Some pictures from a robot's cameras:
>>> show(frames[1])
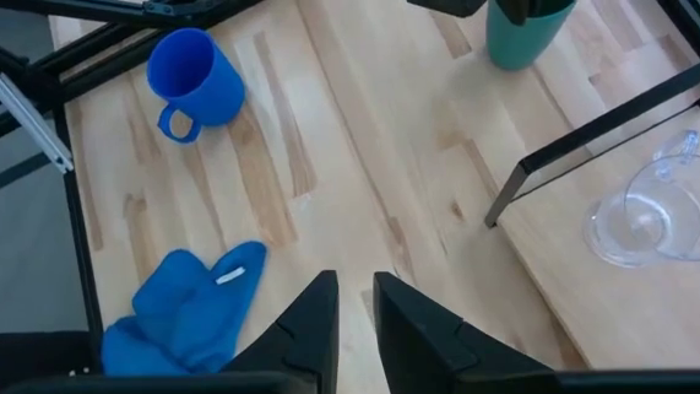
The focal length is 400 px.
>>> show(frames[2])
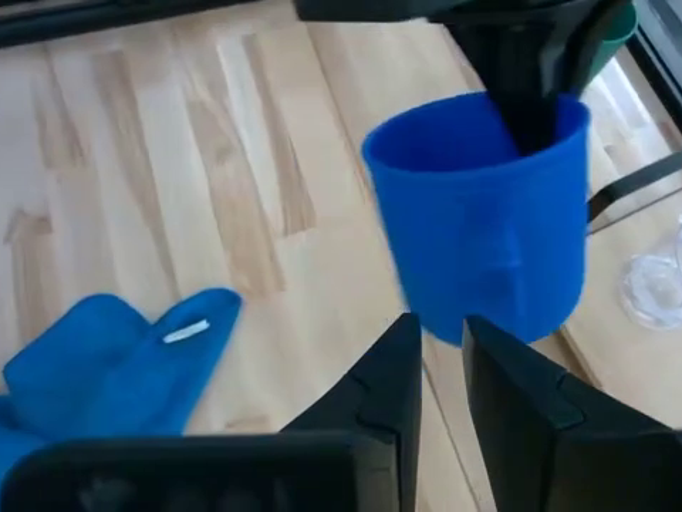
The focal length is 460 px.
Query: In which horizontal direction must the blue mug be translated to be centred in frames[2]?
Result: Left.
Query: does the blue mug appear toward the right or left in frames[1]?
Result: Left.
